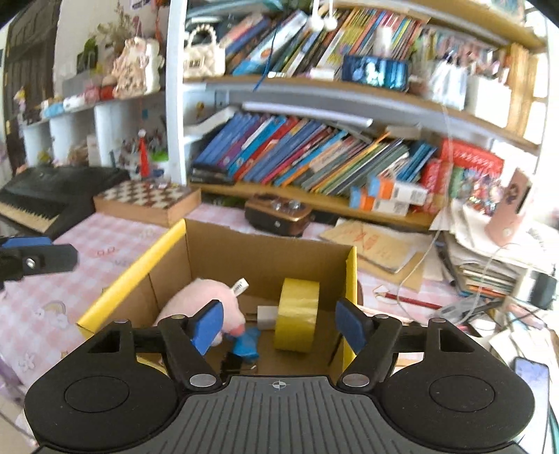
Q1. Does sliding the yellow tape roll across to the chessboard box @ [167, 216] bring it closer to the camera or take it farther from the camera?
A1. farther

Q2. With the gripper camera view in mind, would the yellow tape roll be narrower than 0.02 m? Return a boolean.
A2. false

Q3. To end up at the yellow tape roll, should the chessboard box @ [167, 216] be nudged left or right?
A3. right

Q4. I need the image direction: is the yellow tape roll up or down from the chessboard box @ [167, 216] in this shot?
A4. down

